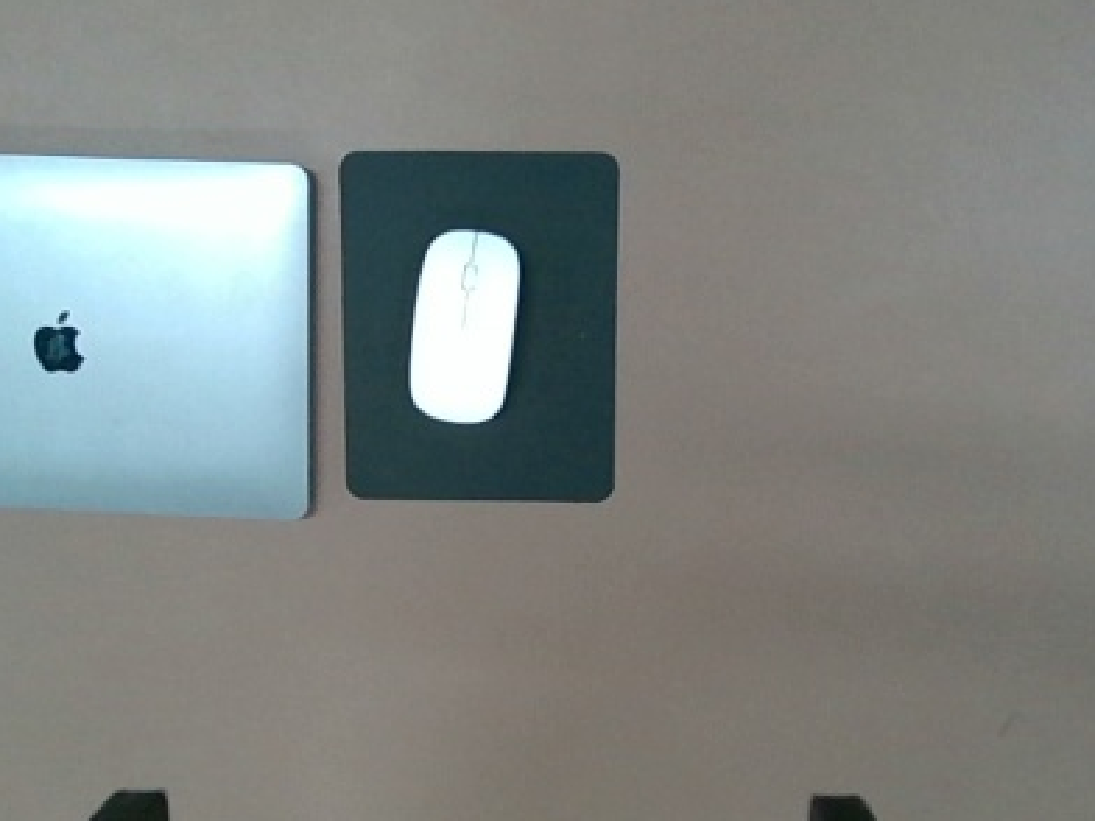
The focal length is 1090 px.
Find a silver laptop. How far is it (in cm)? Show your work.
Pixel: (48, 330)
Endpoints: (47, 507), (58, 159)
Apparent span = √((58 - 47)² + (507 - 159)²) = 348 px
True span ≈ 21.0 cm
Distance from the camera = focal length × true span / apparent span = 1090 × 21.0 / 348 = 65.8 cm
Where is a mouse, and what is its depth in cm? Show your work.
Pixel: (470, 277)
Endpoints: (452, 423), (475, 229)
Apparent span = √((475 - 452)² + (423 - 229)²) = 195 px
True span ≈ 11.5 cm
Distance from the camera = focal length × true span / apparent span = 1090 × 11.5 / 195 = 64.3 cm
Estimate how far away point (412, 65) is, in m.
0.62
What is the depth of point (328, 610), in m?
0.68
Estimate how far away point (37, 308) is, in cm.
64.1
